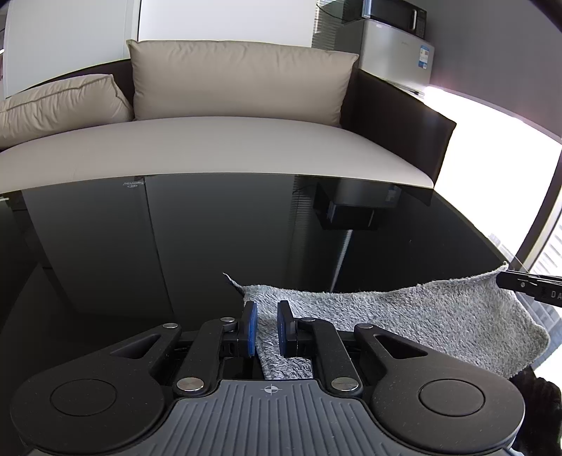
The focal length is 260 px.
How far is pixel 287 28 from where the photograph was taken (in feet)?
3.38

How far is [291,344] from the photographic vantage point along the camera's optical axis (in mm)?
99

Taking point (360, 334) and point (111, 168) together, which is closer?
point (360, 334)

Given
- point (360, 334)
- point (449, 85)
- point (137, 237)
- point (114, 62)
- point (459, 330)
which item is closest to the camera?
point (360, 334)

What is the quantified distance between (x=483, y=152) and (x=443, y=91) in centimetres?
44.6

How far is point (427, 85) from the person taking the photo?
115.3 cm

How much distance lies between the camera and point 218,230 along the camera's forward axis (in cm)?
28.0

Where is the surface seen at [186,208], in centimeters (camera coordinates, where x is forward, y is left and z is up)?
(31.2, 10.3, 4.5)

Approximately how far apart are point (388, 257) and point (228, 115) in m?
0.94

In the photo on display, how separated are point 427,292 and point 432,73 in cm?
160.8

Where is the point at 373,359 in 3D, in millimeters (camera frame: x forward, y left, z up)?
(74, -33, -36)

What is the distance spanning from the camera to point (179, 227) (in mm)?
281

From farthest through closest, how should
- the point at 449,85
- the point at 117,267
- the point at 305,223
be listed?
the point at 449,85 > the point at 305,223 > the point at 117,267

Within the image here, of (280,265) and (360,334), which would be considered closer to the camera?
(360,334)

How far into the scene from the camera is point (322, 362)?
2.83 inches

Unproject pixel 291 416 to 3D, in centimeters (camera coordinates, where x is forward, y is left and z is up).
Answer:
(5.0, -0.5, -3.8)

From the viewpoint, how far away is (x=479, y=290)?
227 mm

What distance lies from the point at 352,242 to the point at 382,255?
1.46 inches

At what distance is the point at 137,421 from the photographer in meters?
0.04

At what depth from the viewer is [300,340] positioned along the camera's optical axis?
0.321 feet

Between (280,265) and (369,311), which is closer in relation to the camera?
(369,311)

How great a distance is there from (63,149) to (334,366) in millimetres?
903

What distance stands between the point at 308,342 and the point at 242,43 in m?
1.17
